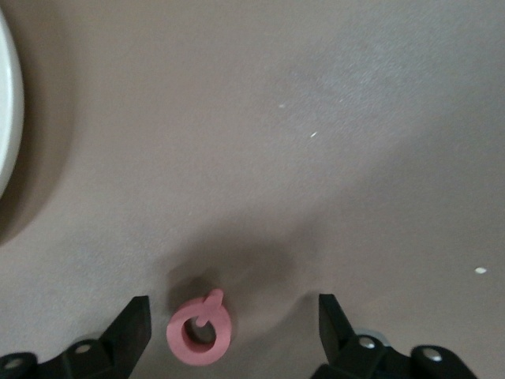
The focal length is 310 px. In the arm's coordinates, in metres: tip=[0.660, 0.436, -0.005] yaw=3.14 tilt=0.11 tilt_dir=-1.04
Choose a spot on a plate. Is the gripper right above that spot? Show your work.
Plate: at (13, 141)
Going straight down, the gripper lands at: (234, 301)
Gap right in the image: about -0.102 m
Gap up in the image: about 0.085 m
Image right, in the arm's axes = (cos(yaw), sin(yaw)) = (cos(3.14), sin(3.14)) = (-1.000, 0.002)
Image up, in the arm's axes = (-sin(yaw), cos(yaw)) = (-0.002, -1.000)
Move = gap right * image right + gap up * image up = -0.102 * (-1.000, 0.002) + 0.085 * (-0.002, -1.000) = (0.102, -0.085) m
New position = tip + move = (0.660, 0.436) + (0.102, -0.085) = (0.762, 0.351) m
Length of the move = sqrt(0.102^2 + (-0.085)^2) = 0.133 m
Lined up (within 0.02 m)? 0.133 >= 0.02, so no
